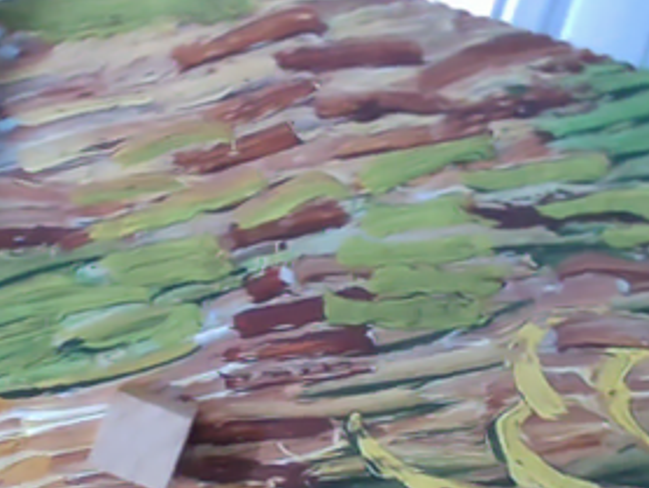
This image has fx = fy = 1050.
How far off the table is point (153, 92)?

around 0.0 in

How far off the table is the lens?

around 16.0 in

